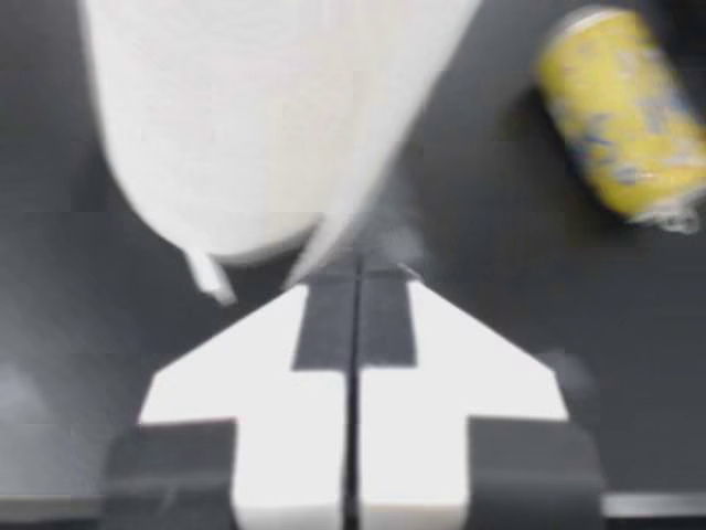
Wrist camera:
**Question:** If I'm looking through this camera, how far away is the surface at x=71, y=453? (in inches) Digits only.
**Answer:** 12.8

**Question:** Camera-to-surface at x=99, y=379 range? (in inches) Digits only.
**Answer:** 13.4

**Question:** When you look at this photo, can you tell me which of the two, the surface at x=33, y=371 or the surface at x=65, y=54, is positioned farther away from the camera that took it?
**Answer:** surface at x=65, y=54

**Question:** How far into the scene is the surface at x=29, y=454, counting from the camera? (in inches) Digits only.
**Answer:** 12.6

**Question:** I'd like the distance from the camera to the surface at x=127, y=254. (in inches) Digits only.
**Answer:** 14.4

